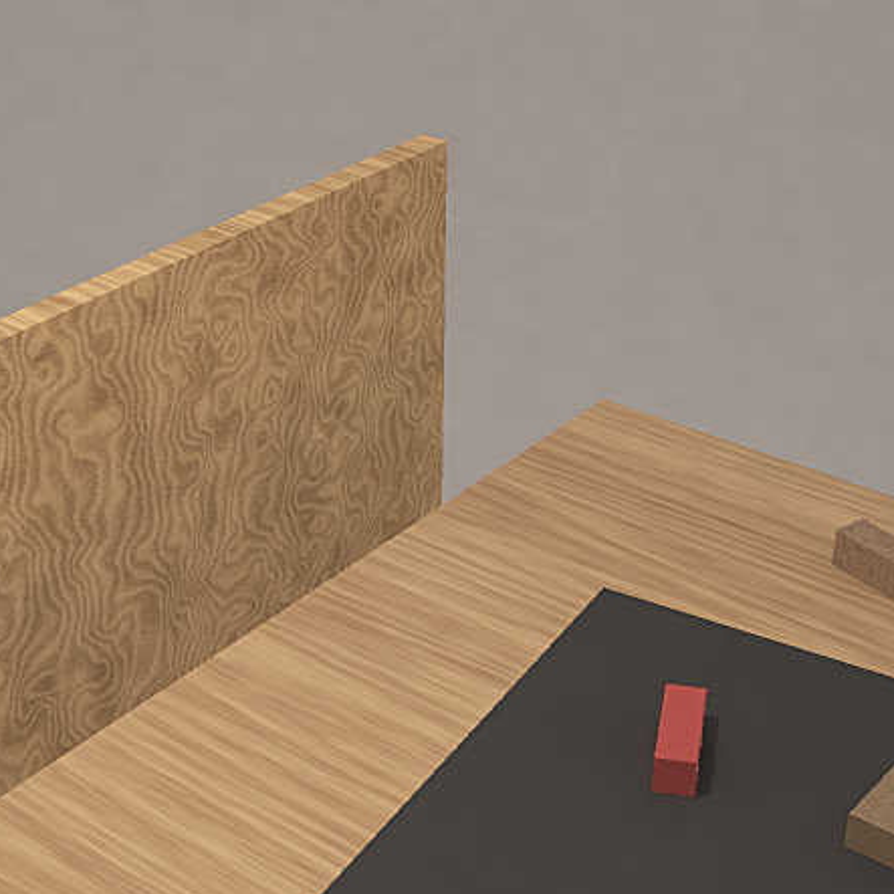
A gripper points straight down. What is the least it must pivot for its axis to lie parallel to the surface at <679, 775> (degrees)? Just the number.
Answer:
0
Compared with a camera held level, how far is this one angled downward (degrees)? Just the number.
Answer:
29
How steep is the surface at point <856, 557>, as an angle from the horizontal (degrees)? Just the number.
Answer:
90
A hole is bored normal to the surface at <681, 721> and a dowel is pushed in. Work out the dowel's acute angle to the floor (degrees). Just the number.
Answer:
90
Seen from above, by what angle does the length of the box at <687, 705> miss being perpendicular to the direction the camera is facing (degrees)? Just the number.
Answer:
79
